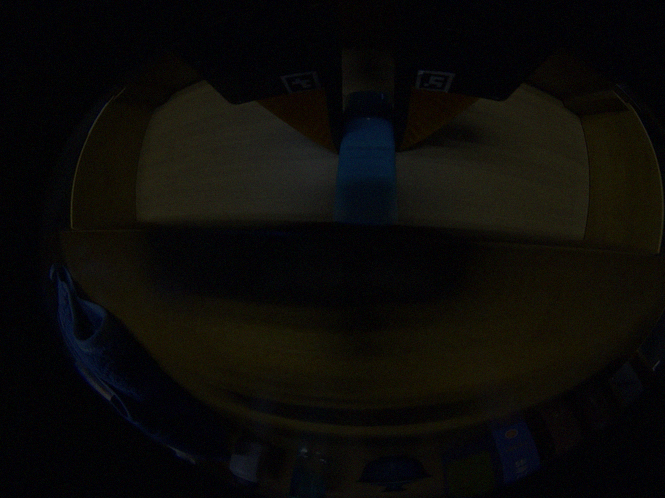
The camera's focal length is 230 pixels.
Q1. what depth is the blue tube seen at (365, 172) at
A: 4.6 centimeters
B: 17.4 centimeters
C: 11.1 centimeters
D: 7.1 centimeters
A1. C

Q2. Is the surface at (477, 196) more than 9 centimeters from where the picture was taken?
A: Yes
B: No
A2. A

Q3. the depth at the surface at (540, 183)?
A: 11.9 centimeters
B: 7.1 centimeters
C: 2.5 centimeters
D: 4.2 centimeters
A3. A

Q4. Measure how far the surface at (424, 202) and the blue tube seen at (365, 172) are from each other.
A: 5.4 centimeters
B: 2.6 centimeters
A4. A

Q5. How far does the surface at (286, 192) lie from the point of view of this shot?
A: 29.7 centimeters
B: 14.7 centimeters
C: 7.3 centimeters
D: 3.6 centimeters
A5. B

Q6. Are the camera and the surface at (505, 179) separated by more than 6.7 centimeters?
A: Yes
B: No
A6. A

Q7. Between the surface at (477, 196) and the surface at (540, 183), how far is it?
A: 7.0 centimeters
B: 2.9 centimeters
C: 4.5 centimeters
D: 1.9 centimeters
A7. A

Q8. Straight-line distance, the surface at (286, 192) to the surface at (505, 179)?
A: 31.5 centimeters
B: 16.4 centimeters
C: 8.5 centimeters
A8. B

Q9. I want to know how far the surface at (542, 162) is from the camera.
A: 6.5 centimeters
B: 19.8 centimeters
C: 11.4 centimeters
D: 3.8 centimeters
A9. C

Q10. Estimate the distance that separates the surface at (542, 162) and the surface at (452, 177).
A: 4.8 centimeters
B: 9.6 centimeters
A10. B

